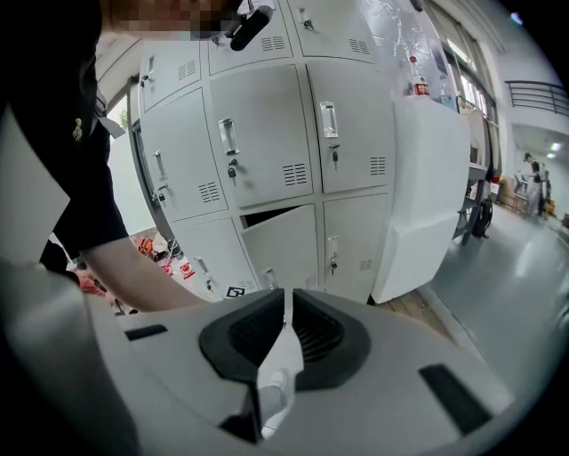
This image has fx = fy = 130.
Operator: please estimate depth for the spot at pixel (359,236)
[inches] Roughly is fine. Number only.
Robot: 20
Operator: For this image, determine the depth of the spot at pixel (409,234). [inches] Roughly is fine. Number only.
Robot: 17
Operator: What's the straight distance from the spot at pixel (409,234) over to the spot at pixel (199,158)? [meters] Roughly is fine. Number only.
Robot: 0.82
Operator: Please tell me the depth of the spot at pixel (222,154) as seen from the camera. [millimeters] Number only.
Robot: 359
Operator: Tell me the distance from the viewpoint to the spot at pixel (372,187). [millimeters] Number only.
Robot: 426
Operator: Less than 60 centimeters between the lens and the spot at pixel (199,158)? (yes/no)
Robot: Yes
